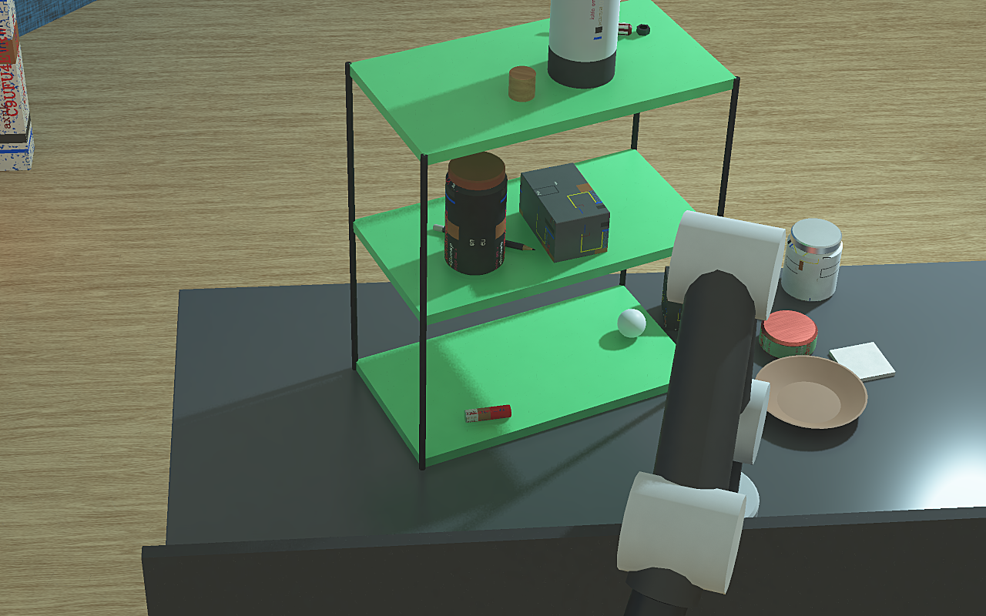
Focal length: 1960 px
Camera distance of the battery @ 487,413? Around 2.76 meters
I need to know: is the spot at pixel 750,417 nearer the camera than the spot at pixel 830,155 is? Write 1 for yes and 0 for no. 1
What's the range from the camera to the jar @ 475,213? Around 2.55 meters
I'm checking: the can @ 788,334 further than 6 meters from the camera? Write 1 for yes and 0 for no. 0
Work out how far the spot at pixel 412,321 is from the camera's viewpoint. Around 2.97 meters
In this image, which is closer: the spot at pixel 156,234 or the spot at pixel 966,297? The spot at pixel 966,297
How far away from the viewer does the spot at pixel 769,323 sit? Around 2.93 meters
I want to know how far the jar @ 475,213 is from the spot at pixel 122,77. Around 2.37 meters
